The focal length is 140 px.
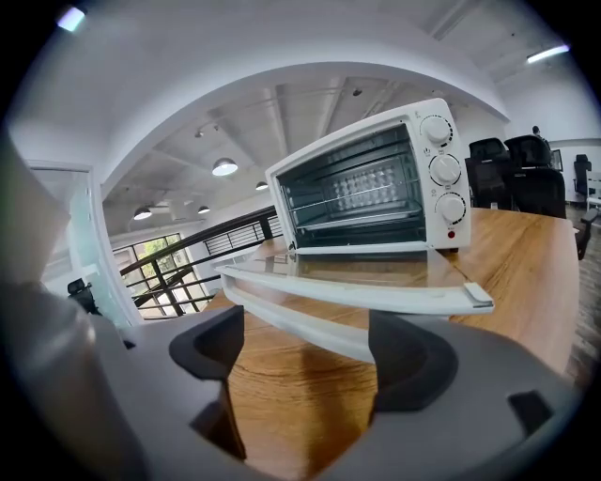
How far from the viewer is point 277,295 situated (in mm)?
235

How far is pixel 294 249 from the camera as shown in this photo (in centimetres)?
39.4

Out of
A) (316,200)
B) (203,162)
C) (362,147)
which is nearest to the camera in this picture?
(362,147)

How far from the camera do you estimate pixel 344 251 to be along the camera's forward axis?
0.287 m

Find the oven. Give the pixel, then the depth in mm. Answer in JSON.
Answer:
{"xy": [367, 188], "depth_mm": 447}

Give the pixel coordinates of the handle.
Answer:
(301, 318)

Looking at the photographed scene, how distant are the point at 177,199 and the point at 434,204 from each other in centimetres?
602.7

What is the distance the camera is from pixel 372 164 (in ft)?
1.314

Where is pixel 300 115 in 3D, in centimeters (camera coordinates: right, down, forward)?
(-9.3, -353.0, 331.6)

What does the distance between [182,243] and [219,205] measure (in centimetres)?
576.3

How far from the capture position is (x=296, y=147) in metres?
5.173

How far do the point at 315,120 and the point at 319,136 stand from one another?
1028 mm

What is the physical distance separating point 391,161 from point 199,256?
7148mm

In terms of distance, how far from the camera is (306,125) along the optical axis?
3896 mm

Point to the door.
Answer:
[358,277]

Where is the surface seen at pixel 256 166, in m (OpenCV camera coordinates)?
(-2.037, -3.110, 5.598)

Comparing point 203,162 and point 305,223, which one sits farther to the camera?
point 203,162

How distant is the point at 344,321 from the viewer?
153 millimetres

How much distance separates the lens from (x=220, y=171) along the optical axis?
7.829ft

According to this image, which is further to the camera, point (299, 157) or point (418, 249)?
point (299, 157)
